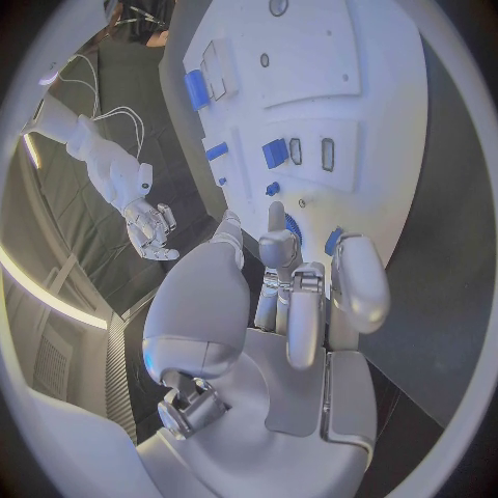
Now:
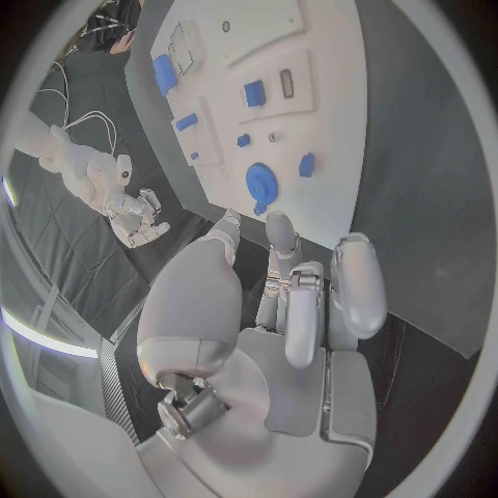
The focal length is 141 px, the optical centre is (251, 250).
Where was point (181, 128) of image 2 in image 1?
[210, 157]
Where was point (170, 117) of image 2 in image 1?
[201, 134]
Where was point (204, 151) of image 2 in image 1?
[233, 181]
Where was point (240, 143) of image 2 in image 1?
[269, 192]
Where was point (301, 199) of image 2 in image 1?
[323, 264]
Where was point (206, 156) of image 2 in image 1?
[235, 186]
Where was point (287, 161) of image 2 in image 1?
[316, 226]
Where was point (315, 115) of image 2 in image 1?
[353, 198]
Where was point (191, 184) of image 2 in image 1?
[217, 199]
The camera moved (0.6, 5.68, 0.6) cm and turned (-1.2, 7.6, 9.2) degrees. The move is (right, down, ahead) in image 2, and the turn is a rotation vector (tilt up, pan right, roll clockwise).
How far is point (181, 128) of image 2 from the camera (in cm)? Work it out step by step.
Same point in image 1: (210, 157)
Lens distortion: too large to triangulate
Estimated depth ≈ 19.4 cm
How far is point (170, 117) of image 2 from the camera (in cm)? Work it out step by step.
Same point in image 1: (201, 134)
Lens distortion: too large to triangulate
Estimated depth ≈ 27.9 cm
